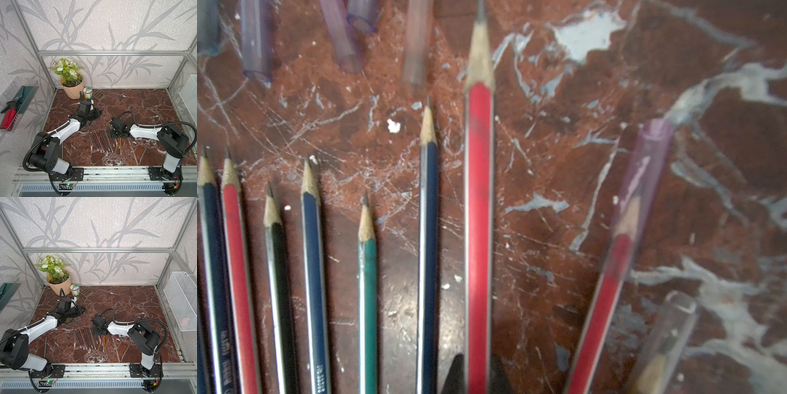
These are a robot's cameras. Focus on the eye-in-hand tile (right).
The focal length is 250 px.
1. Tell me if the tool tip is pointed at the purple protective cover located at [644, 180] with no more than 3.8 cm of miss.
no
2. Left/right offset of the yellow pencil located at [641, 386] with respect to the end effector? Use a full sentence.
In the left-right direction, the yellow pencil located at [641, 386] is displaced from the claw by 56 mm to the right.
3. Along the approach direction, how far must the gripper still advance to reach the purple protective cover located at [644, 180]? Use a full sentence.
In the gripper's forward direction, the gap from the tips to the purple protective cover located at [644, 180] measures 18 mm.
